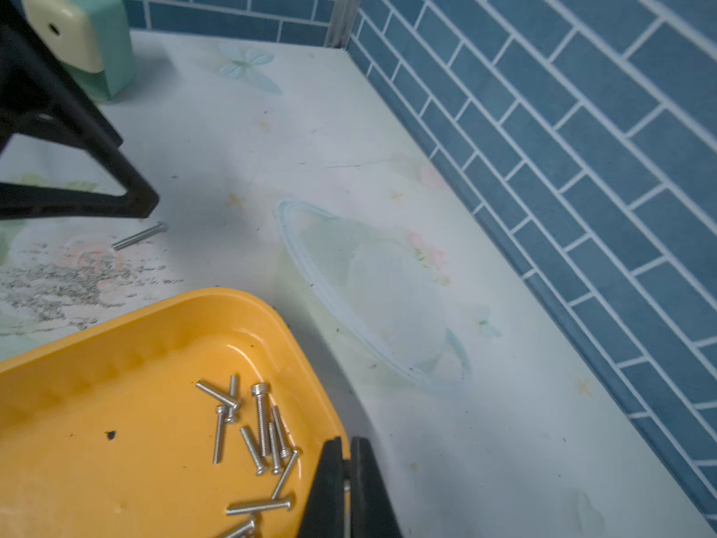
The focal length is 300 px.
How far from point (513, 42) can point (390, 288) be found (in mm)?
345

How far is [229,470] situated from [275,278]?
156 mm

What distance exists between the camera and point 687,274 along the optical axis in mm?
355

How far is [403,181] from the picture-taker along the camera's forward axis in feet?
1.538

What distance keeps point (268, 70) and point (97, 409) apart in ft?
1.546

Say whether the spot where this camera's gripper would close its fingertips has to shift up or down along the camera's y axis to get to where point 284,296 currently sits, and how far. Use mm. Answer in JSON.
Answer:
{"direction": "up", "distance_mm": 28}

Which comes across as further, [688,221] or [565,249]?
[565,249]

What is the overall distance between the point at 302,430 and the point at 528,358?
0.986ft

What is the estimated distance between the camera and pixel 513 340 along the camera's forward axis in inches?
15.51

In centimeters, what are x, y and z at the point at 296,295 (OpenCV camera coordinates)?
(-6.3, 2.5, 29.8)

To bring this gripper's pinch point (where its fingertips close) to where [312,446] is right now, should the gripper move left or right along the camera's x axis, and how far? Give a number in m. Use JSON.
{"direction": "left", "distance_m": 0.029}

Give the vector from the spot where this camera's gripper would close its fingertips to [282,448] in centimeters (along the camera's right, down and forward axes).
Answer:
(-5.2, 7.4, 12.9)

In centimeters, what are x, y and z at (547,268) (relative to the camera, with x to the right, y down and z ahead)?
(27.5, 0.0, 46.3)

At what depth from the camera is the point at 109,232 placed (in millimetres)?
252

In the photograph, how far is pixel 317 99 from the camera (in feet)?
1.601

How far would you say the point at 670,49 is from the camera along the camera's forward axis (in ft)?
1.056

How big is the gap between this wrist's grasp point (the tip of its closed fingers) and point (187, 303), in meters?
0.153

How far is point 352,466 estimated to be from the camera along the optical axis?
0.078 meters

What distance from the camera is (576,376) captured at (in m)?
0.407

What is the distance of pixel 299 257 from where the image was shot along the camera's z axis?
12.69 inches

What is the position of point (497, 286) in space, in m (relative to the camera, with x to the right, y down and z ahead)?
(0.192, 0.024, 0.435)

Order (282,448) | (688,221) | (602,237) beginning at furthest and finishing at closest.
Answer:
(602,237)
(688,221)
(282,448)

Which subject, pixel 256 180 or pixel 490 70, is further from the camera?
pixel 490 70

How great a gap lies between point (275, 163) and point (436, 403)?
31.6 cm

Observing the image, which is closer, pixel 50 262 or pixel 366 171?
pixel 50 262

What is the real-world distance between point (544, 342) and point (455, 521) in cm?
25.3

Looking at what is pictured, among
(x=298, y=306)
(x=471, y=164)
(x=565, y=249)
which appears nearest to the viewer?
(x=298, y=306)
